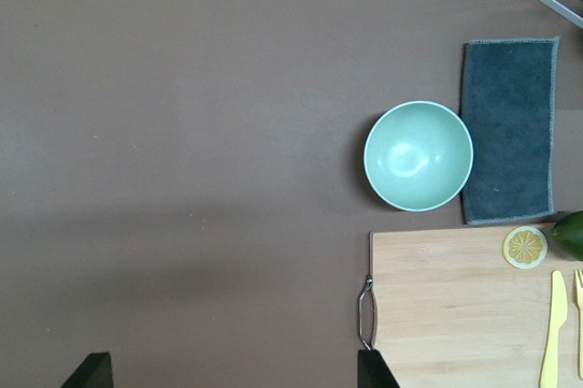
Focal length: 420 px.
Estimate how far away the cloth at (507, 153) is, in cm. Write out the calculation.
Physical span ≈ 24.0 cm
Edge pixels: (506, 221), (510, 39)
Span in the image = √((510 - 506)² + (221 - 39)²) = 182 px
Distance from the camera = focal length · physical span / span in the image = 420 · 24.0 / 182 = 55.4 cm
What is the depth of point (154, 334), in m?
0.577
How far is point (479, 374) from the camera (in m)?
0.571
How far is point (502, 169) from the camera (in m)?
0.552
